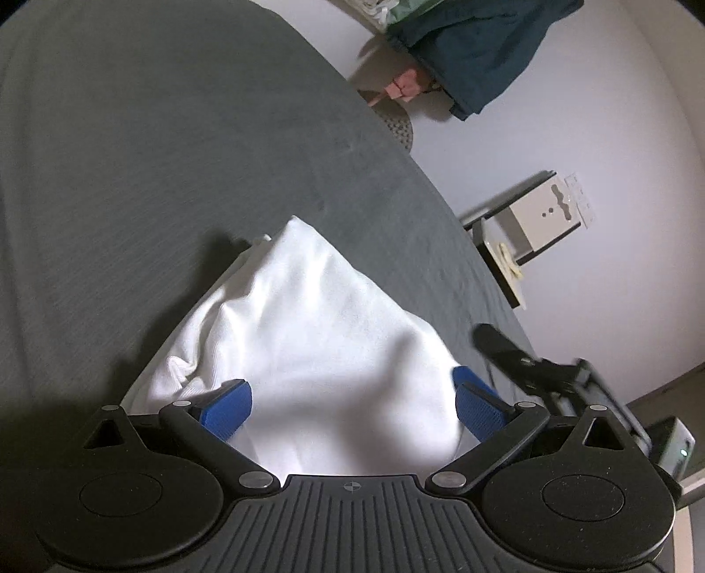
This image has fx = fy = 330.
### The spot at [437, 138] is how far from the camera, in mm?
around 1535 mm

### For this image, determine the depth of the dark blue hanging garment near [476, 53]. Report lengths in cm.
around 95.8 cm

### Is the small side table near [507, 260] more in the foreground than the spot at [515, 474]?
nope

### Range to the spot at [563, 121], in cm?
around 127.9 cm

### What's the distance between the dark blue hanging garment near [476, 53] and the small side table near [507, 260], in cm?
around 99.8 cm

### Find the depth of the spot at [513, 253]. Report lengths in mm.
around 1693 mm

